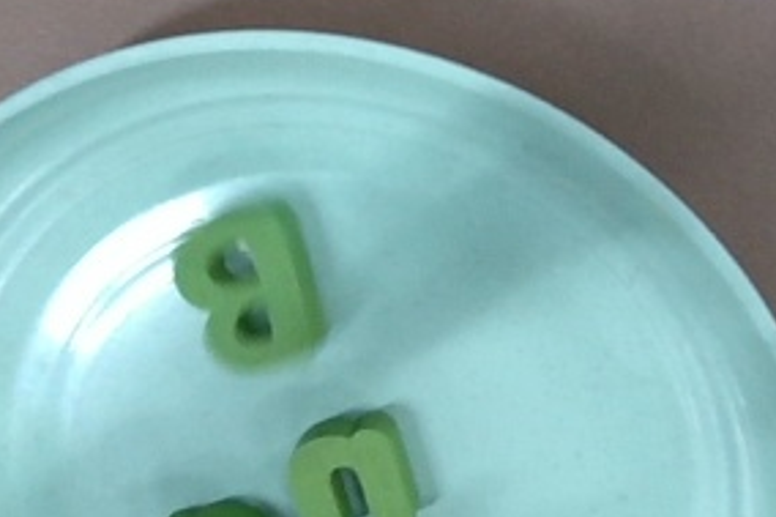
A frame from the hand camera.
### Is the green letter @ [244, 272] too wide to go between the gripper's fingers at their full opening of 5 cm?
no

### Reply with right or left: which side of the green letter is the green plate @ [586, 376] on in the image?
right

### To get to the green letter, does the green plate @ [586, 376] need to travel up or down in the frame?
up

